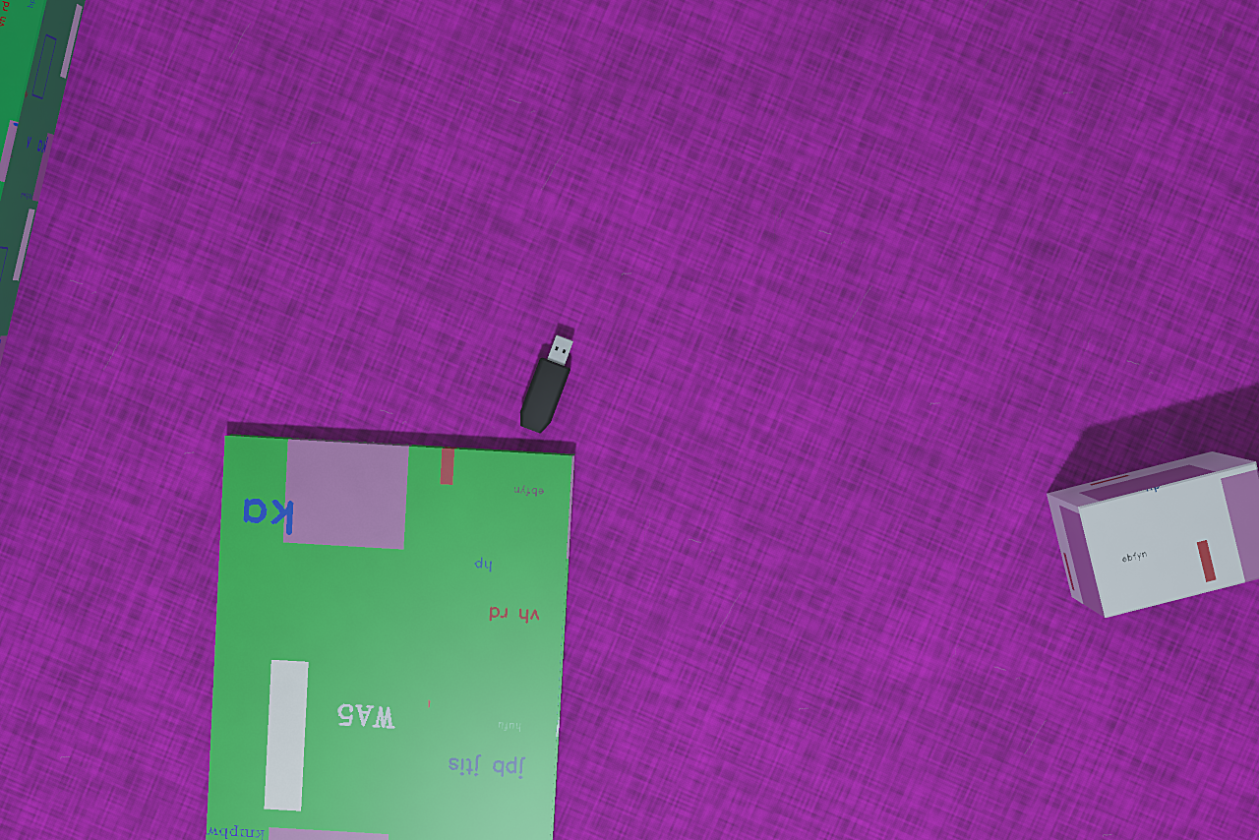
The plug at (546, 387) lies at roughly 82.8 cm from the camera.
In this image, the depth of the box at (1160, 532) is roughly 78.4 cm.
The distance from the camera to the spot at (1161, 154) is 83.6 cm.
